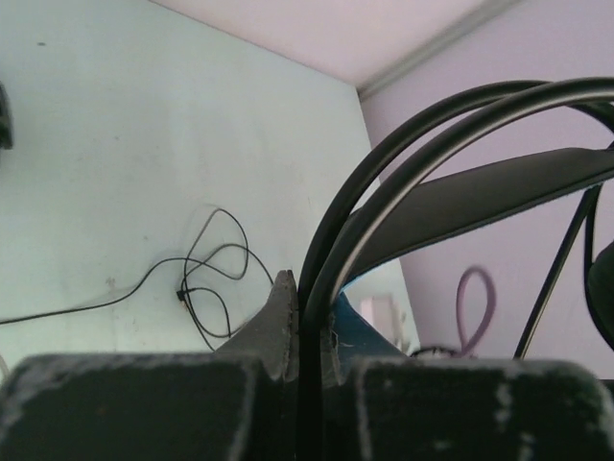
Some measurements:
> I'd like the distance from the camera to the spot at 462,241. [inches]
33.5 inches.
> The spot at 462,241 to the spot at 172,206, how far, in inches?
23.1 inches.
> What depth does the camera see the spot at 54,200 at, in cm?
46.4 centimetres.
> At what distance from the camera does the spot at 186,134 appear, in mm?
615 millimetres.
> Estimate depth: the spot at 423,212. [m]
0.121 metres.
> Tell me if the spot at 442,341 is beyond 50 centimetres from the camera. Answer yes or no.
Yes.
